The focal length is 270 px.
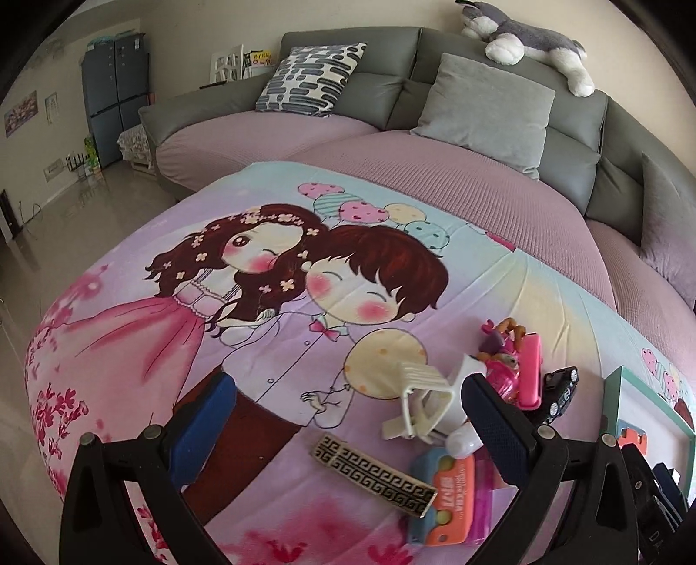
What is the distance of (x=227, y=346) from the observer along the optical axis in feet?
0.650

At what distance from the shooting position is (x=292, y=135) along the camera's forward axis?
2.094 ft

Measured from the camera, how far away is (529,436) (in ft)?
0.199

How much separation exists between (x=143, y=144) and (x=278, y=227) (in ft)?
7.364

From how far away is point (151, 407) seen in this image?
0.500 ft

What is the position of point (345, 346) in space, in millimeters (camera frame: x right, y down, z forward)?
(-1, 38, 210)

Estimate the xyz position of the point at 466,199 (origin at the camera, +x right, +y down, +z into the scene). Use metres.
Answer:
(0.209, -0.175, 0.411)

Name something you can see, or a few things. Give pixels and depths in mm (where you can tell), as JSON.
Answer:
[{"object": "orange-and-blue block", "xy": [448, 499], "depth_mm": 120}, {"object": "patterned black-and-gold bar", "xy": [373, 476], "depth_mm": 128}, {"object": "black toy car", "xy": [561, 393], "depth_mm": 153}, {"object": "plush dog", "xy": [530, 39]}, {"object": "white clip", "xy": [417, 401], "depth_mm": 146}, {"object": "pink toy", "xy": [530, 373], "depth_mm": 156}]

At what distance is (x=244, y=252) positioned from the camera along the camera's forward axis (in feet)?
0.868

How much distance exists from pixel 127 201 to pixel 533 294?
9.051 feet

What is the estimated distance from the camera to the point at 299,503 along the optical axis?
0.425 feet

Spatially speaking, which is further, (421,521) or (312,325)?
(312,325)

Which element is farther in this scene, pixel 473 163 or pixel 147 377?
pixel 473 163

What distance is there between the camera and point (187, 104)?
80.0 centimetres

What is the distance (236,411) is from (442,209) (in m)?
0.386

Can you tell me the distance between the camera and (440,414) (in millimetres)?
134

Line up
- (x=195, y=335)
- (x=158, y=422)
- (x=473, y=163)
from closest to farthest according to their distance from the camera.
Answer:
(x=158, y=422) < (x=195, y=335) < (x=473, y=163)

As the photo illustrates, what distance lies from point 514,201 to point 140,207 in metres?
2.370
